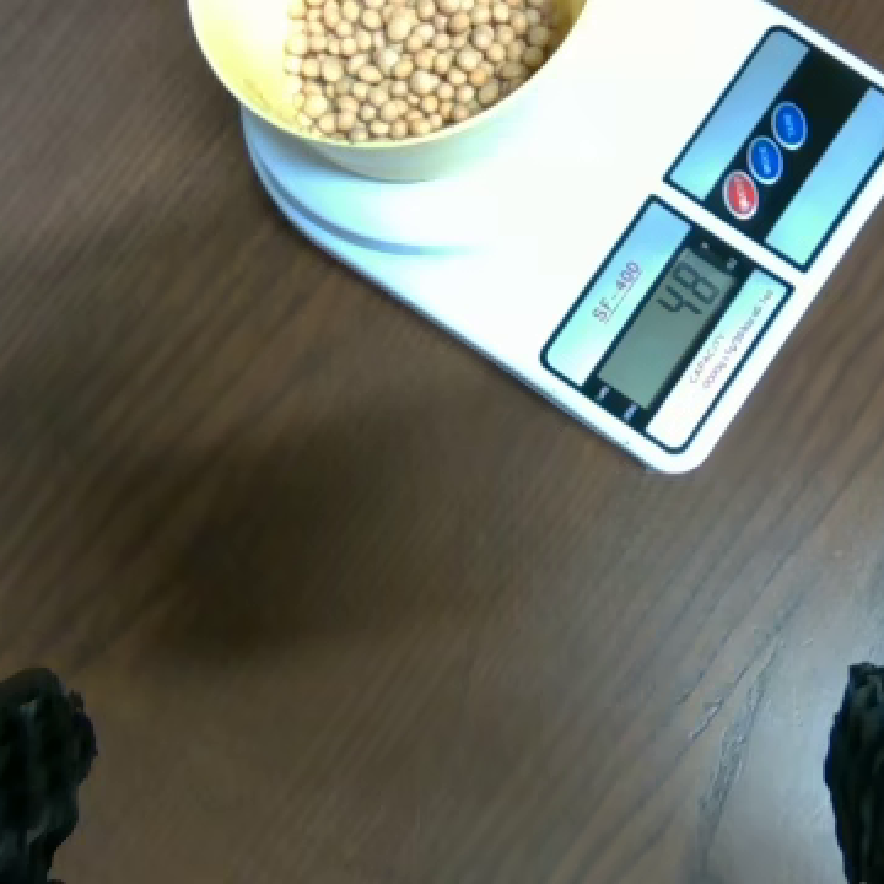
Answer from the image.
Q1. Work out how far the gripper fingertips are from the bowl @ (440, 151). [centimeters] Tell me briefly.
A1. Estimated at 16.9 cm.

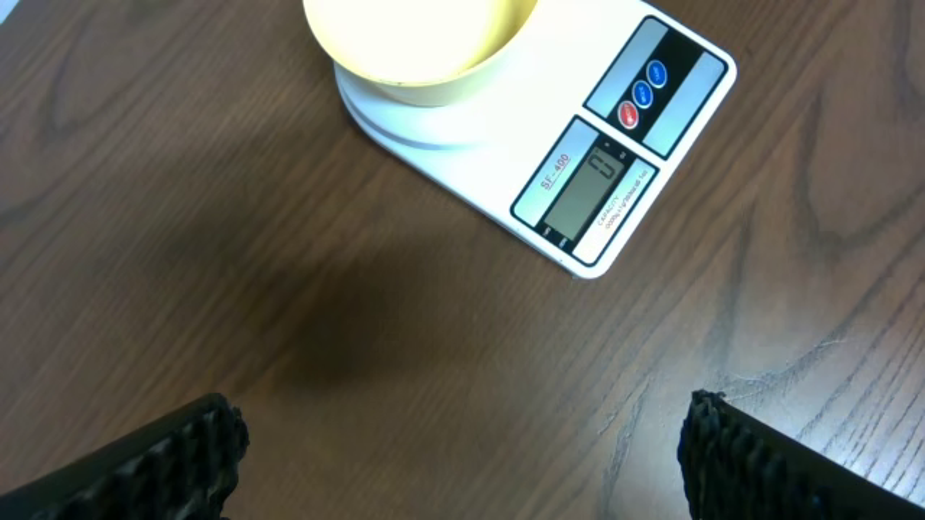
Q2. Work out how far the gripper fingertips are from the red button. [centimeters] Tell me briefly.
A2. Estimated at 22.2 cm.

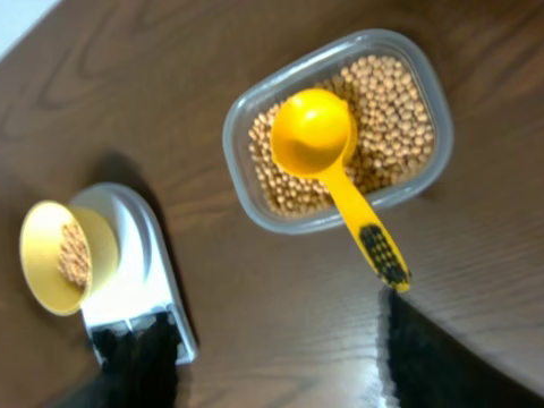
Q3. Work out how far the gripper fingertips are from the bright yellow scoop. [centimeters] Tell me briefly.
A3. Estimated at 21.4 cm.

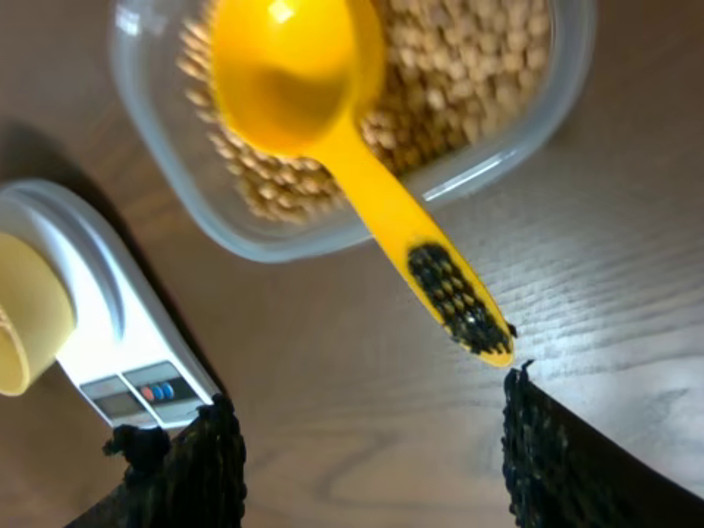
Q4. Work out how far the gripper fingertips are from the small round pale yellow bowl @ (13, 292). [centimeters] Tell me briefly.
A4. Estimated at 29.0 cm.

